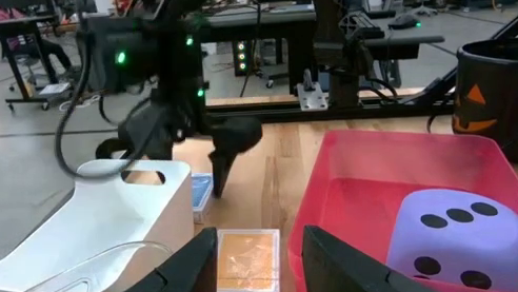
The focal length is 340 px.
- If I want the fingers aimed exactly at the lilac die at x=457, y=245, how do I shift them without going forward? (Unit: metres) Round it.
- 0.14 m to the right, 0.06 m down
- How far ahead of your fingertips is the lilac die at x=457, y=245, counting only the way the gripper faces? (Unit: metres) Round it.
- 0.10 m
